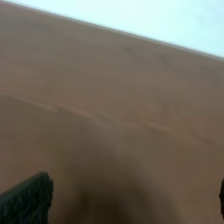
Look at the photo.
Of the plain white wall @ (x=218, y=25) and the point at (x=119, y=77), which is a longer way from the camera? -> the plain white wall @ (x=218, y=25)
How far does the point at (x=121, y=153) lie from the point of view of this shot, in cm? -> approximately 25.6 centimetres
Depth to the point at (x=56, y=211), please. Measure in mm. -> approximately 197 millimetres
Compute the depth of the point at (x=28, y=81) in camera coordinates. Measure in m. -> approximately 0.336 metres
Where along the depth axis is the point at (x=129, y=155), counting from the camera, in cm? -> approximately 25.5 centimetres
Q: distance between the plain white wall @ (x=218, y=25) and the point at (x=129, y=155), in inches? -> approximately 17.5 inches
